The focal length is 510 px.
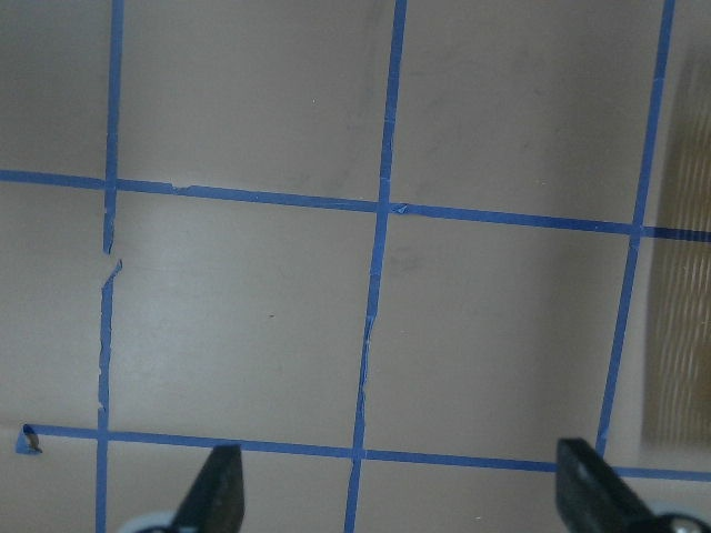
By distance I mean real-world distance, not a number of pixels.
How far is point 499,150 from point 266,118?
21.2 cm

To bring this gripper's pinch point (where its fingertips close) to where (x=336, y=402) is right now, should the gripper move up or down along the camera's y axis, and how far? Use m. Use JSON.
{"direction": "down", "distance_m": 0.074}

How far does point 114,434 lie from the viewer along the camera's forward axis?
493mm

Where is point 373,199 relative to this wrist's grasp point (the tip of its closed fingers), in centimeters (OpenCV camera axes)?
(0.0, -11.8, 30.9)

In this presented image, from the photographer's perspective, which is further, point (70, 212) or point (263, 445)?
point (263, 445)

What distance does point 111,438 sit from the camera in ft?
1.621

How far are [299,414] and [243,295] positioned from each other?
0.127 m

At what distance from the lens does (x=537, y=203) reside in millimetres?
473

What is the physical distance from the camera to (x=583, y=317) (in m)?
0.489

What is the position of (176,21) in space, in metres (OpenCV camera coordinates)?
(-0.161, -0.209, 0.443)

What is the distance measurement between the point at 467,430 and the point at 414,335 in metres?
0.109

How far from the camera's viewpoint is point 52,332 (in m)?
0.477

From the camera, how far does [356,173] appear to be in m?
0.465

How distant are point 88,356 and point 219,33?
319mm

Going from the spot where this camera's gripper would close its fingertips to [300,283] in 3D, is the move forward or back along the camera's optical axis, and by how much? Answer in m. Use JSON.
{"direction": "forward", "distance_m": 0.318}

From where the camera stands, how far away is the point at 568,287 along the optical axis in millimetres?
485

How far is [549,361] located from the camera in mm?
494

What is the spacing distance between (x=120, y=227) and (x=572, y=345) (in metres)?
0.436

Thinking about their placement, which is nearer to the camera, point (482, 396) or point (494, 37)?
point (494, 37)

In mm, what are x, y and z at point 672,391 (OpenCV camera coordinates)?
(304, 126, 501)

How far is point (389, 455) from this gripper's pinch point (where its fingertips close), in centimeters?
36.7

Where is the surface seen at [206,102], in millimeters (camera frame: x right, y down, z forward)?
(-138, -142, 453)

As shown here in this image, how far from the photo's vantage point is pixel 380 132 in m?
0.461

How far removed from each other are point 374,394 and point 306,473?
105 millimetres
